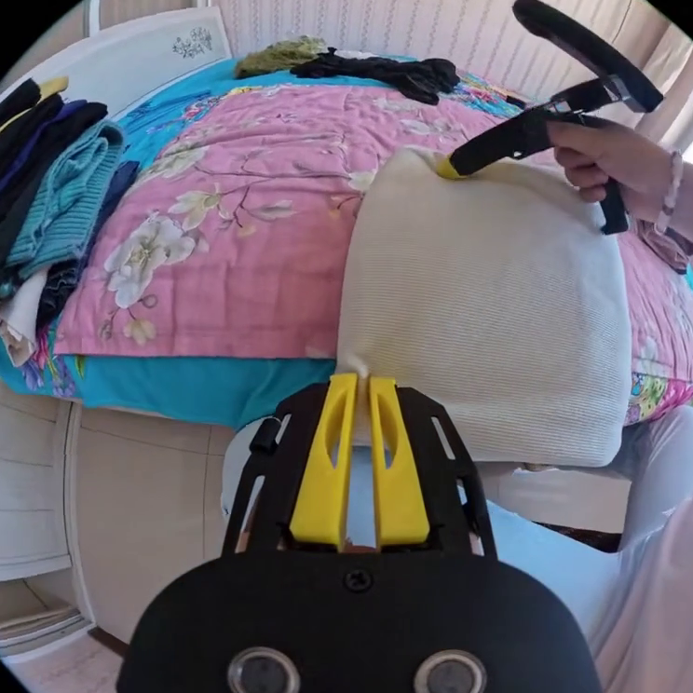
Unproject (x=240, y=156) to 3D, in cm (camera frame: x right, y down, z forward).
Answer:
(-16.0, -28.3, 31.8)

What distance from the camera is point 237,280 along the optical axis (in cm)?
23.9

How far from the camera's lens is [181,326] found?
22.8cm

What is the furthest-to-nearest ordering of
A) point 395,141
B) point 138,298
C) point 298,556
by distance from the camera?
1. point 395,141
2. point 138,298
3. point 298,556

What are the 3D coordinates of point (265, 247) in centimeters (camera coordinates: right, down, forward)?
(-8.2, -10.1, 25.2)

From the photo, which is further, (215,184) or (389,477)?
(215,184)

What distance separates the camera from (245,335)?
22.9 centimetres

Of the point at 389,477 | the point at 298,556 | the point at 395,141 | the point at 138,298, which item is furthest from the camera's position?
the point at 395,141

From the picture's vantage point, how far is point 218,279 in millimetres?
238

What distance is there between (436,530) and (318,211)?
0.30 m

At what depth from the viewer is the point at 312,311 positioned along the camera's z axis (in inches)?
9.21

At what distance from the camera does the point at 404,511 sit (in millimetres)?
60

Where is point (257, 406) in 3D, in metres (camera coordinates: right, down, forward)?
(-0.084, 0.055, 0.235)

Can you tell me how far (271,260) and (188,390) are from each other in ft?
0.51

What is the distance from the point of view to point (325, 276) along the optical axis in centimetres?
24.4

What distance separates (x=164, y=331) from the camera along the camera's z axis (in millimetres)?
227

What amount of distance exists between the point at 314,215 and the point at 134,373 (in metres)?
0.26

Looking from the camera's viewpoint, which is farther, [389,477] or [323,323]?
[323,323]

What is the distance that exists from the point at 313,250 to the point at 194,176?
23.2cm

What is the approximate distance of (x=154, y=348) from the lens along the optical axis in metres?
0.23

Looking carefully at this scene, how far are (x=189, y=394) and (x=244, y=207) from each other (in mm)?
213

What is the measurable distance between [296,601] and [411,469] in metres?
0.05
